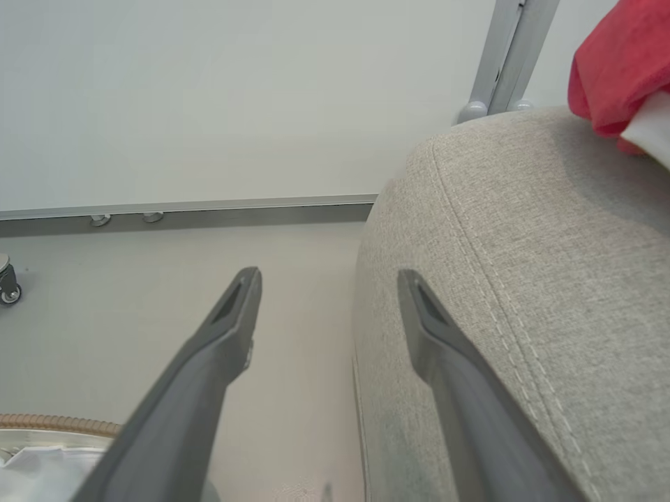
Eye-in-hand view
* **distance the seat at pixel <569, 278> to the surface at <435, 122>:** 43.6 centimeters.
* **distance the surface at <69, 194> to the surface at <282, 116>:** 39.5 centimeters.
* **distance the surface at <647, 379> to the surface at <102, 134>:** 62.0 centimeters.
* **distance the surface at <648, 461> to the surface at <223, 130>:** 53.3 centimeters.
